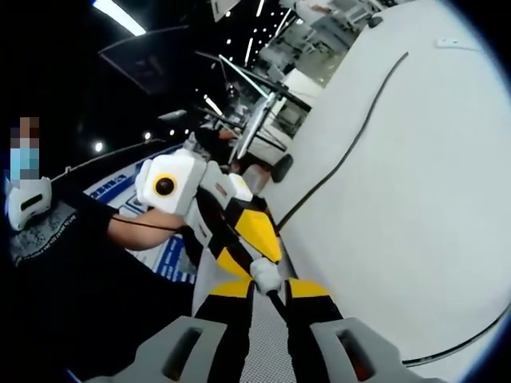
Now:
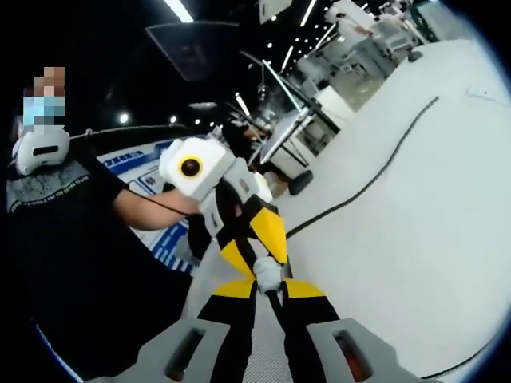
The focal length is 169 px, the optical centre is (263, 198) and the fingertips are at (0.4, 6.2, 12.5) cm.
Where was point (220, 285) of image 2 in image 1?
[216, 285]
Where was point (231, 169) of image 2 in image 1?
[204, 176]
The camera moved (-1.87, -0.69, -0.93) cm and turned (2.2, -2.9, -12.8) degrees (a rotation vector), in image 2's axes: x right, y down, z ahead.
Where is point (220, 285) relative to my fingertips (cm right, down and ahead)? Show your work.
In image 1: (216, 285)
Lens distortion: too large to triangulate
Estimated depth ≈ 27.9 cm
Right of the camera ≈ -7.9 cm
Down from the camera ≈ 16.1 cm
From the fingertips = (right, down, depth) − fingertips = (-7.9, 16.1, 27.9) − (0.4, 6.2, 12.5) = (-8.3, 9.9, 15.4) cm
Between the fingers? no
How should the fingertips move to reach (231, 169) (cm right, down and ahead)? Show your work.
In image 1: (204, 176)
Lens distortion: too large to triangulate
Estimated depth ≈ 19.4 cm
Right of the camera = (x − centre x) × depth / focal length = (231 − 263) × 19.4 / 169 = -3.7 cm
Down from the camera = (y − centre y) × depth / focal length = (169 − 198) × 19.4 / 169 = -3.3 cm
From the fingertips = (right, down, depth) − fingertips = (-3.7, -3.3, 19.4) − (0.4, 6.2, 12.5) = (-4.1, -9.5, 6.9) cm
Between the fingers? no
